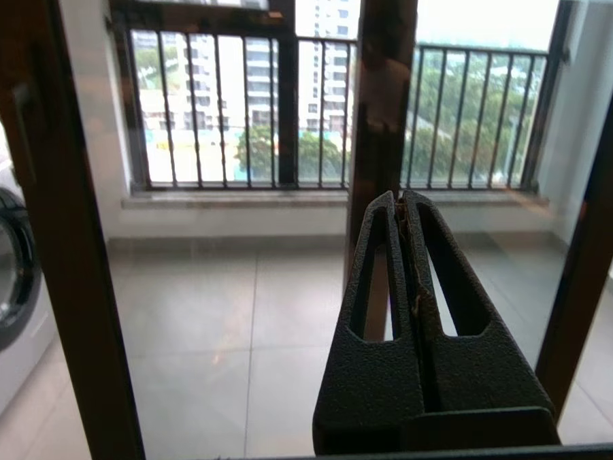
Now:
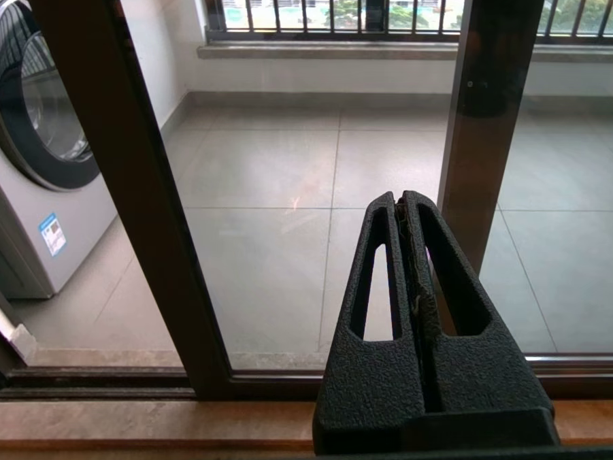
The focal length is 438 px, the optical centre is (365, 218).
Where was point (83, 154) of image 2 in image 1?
[7, 317]
